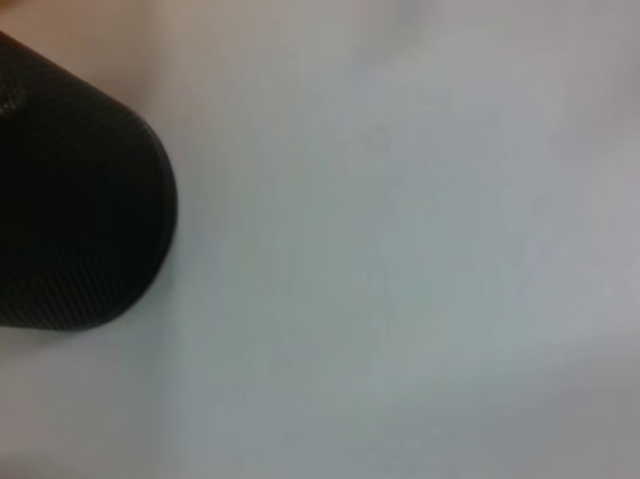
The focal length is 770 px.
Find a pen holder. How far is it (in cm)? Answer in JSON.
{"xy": [4, 216], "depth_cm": 17.7}
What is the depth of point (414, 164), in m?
0.217
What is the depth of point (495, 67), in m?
0.210
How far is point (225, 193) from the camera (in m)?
0.239
